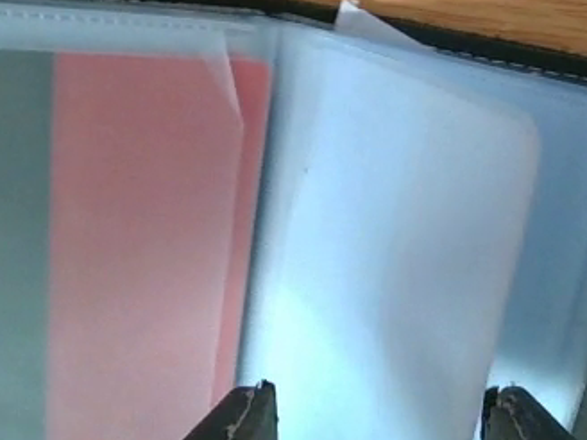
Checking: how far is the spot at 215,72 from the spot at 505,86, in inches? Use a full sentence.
The real-world distance between the spot at 215,72 and the spot at 505,86 is approximately 2 in.
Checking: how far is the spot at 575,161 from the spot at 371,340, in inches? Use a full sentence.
The real-world distance between the spot at 575,161 and the spot at 371,340 is approximately 2 in.
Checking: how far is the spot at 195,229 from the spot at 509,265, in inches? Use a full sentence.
The real-world distance between the spot at 195,229 and the spot at 509,265 is approximately 2 in.
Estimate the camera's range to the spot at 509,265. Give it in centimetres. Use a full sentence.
The range from the camera to the spot at 509,265 is 10 cm.
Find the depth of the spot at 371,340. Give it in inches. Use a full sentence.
The distance between the lens and the spot at 371,340 is 5 in.
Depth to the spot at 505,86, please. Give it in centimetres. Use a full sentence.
The z-distance from the camera to the spot at 505,86 is 11 cm.
